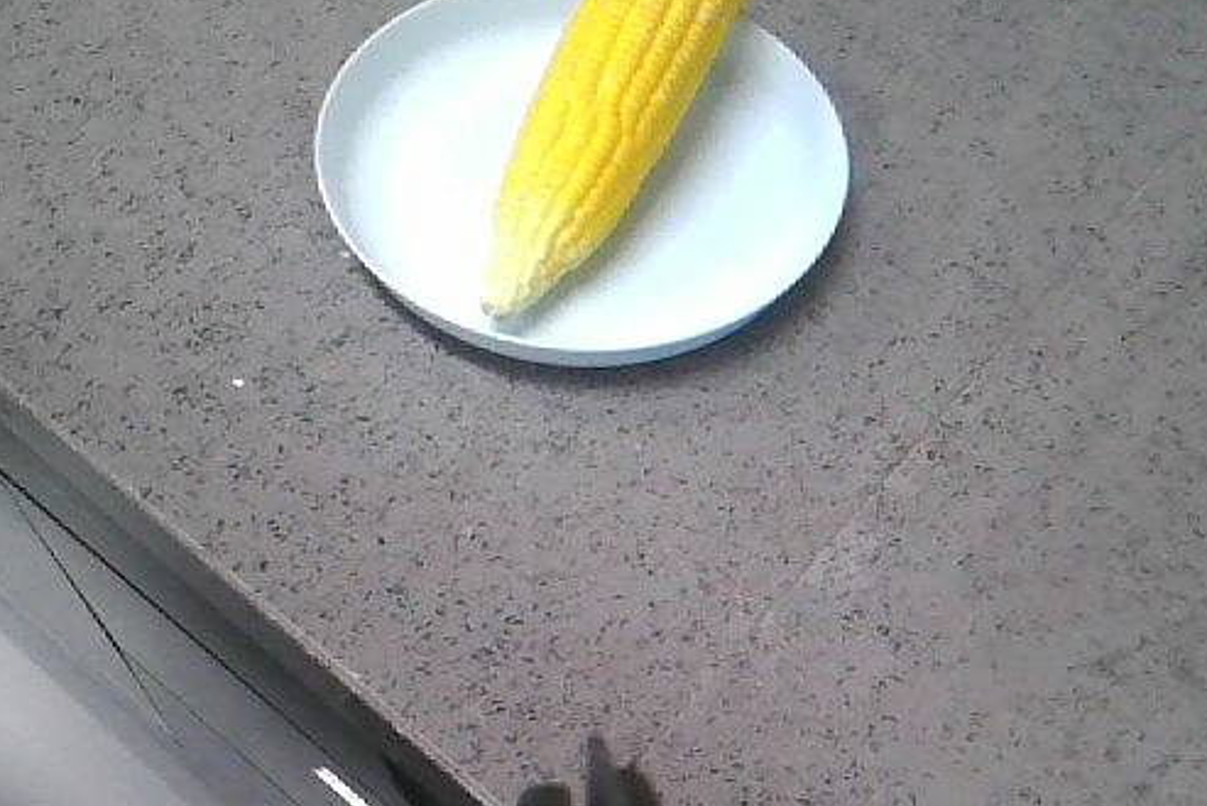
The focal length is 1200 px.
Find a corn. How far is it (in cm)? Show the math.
Pixel: (640, 45)
Endpoints: (531, 101), (652, 166)
Apparent size = √((652 - 531)² + (166 - 101)²) = 137 px
True size ≈ 4.6 cm
Distance from the camera = focal length × true size / apparent size = 1200 × 4.6 / 137 = 40.3 cm
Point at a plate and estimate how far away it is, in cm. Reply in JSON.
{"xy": [733, 216], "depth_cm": 43.4}
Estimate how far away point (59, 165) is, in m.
0.434
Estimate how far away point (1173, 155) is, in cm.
46.3
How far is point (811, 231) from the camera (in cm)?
41.5
